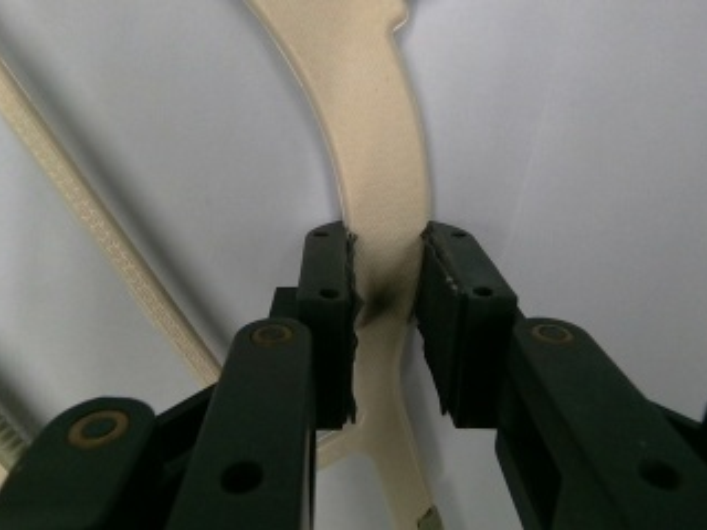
pixel (438, 299) vs pixel (182, 277) closest: pixel (438, 299)
pixel (568, 244) depth value (cm): 10.4
distance pixel (96, 177) to pixel (182, 277) (cm): 2.7
depth to pixel (586, 263) (cm): 10.6
pixel (427, 319) depth estimate (cm): 8.8
pixel (593, 285) z-depth (cm): 10.7
depth at pixel (96, 177) (cm): 10.0
dist pixel (593, 285) to pixel (438, 299) (cm): 4.7
